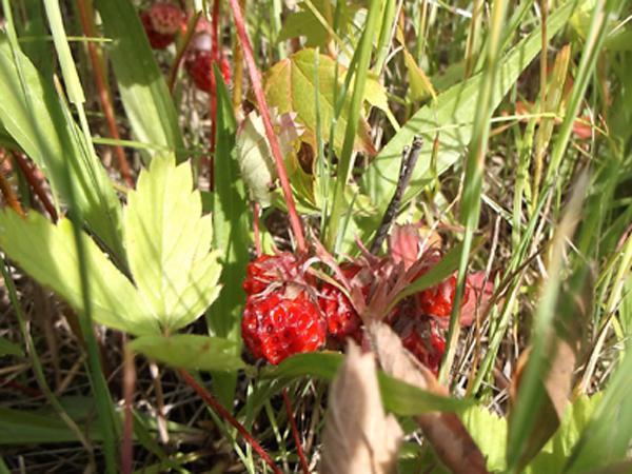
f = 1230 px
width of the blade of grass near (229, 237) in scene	0.6 centimetres
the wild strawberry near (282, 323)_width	1.2 centimetres
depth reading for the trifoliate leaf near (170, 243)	17.6 centimetres
